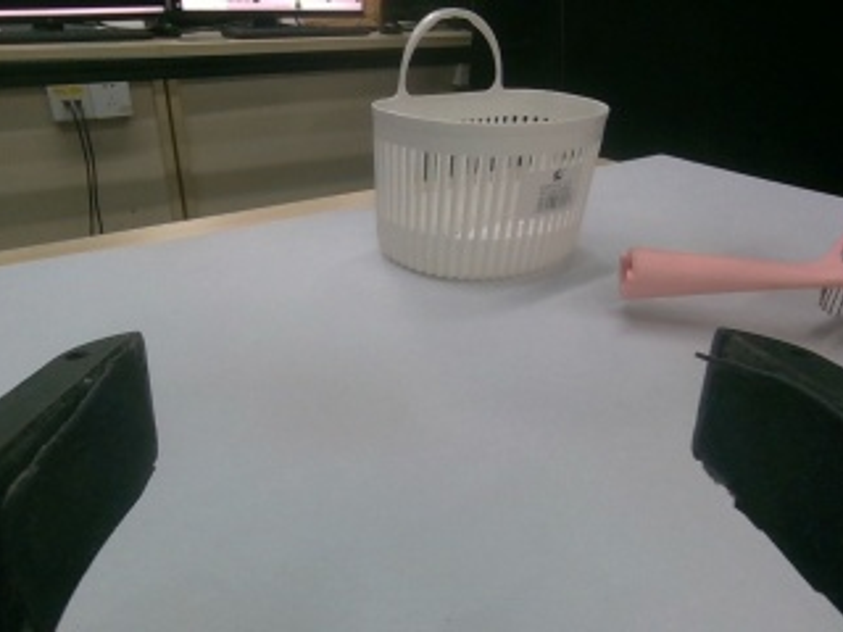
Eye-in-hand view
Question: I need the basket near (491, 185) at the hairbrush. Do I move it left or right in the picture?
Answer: right

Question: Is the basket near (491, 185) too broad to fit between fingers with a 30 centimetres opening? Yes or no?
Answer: no

